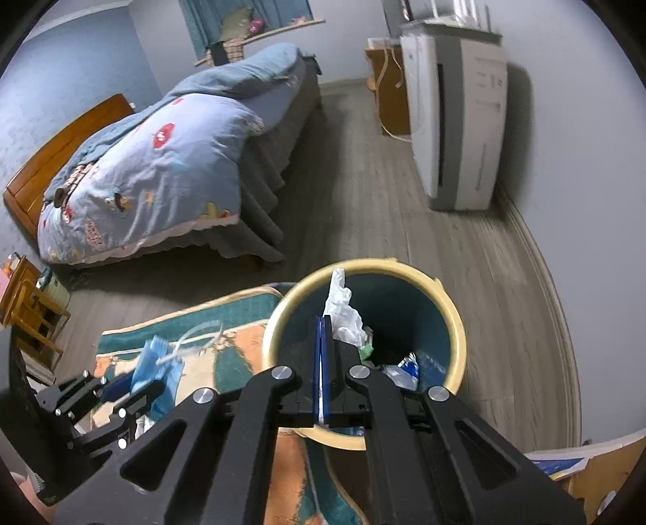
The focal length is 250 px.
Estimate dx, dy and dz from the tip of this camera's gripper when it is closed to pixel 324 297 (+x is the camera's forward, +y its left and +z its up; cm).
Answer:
(25.3, -0.6, -1.4)

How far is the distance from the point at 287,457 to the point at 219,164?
0.495 metres

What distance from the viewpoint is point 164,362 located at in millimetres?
164

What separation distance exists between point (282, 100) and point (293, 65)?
0.389 m

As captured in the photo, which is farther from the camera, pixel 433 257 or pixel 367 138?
pixel 367 138

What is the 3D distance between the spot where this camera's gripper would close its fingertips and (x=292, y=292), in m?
0.230

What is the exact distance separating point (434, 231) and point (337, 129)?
3.322ft

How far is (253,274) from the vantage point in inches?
30.15

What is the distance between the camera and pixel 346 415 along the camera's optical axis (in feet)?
0.216

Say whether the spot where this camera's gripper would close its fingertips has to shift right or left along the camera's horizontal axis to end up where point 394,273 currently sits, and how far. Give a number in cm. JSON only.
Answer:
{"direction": "right", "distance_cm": 10.6}

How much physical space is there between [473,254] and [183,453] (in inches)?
29.83

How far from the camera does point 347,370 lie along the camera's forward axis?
82 millimetres

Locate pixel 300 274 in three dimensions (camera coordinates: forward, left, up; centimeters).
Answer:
(72.4, 5.6, -3.0)

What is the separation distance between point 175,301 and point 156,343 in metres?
0.725

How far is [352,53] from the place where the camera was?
1966mm

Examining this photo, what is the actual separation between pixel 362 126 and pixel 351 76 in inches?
61.25

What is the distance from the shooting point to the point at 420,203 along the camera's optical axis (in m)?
0.800

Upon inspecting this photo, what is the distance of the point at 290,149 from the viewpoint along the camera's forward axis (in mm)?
976

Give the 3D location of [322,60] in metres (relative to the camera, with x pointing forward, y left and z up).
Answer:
(2.080, -0.029, 2.277)

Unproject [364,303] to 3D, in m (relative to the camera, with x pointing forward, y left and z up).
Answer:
(0.405, -0.075, -0.064)

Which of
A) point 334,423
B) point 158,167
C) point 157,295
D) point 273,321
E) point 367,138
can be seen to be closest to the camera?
point 334,423

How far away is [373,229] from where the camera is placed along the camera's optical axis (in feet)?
2.526

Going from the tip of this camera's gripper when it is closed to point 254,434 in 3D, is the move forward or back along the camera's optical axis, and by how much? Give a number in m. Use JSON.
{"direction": "back", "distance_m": 0.077}

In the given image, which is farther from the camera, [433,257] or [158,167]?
[433,257]

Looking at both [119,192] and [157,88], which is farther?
[157,88]

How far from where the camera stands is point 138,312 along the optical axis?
0.786 m

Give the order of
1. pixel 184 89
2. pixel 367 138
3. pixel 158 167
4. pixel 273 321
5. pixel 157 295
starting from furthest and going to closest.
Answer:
pixel 367 138, pixel 157 295, pixel 184 89, pixel 158 167, pixel 273 321
